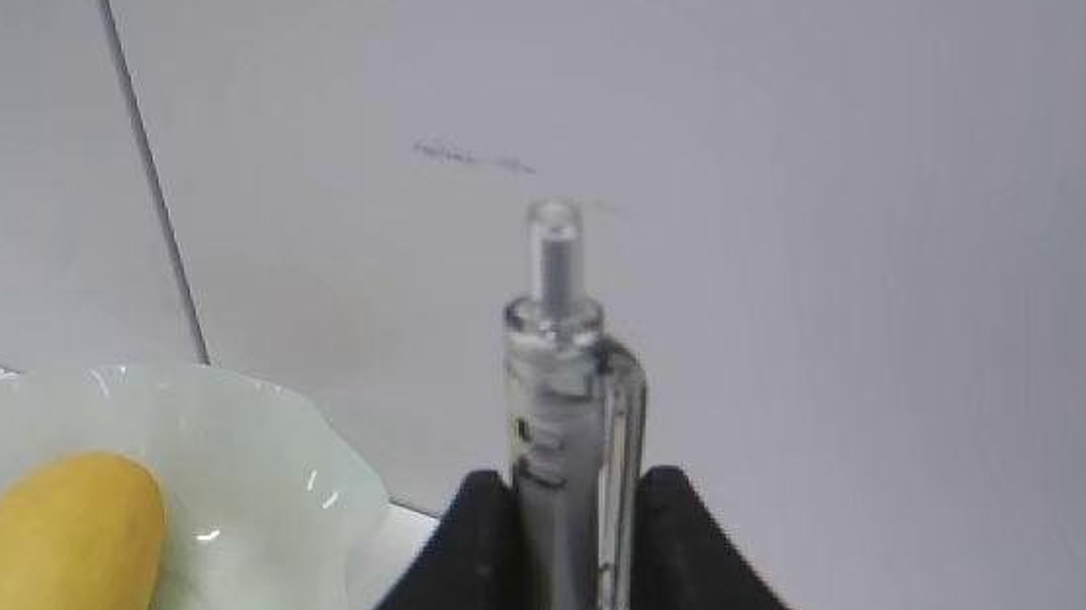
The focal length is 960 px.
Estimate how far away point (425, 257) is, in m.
0.317
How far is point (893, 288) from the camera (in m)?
0.254
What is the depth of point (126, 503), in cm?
33.8
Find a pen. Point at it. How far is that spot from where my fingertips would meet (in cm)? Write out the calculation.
Where the fingertips would meet: at (578, 548), depth ≈ 12.1 cm
Pen: at (572, 382), depth ≈ 10.0 cm
Ahead = object depth - fingertip depth = 10.0 - 12.1 = -2.1 cm
Right of the fingertips ≈ 0.0 cm
Down from the fingertips ≈ -2.2 cm
Total distance = √(ahead² + right² + down²) = √((-2.1)² + 0.0² + (-2.2)²) = 3.0 cm
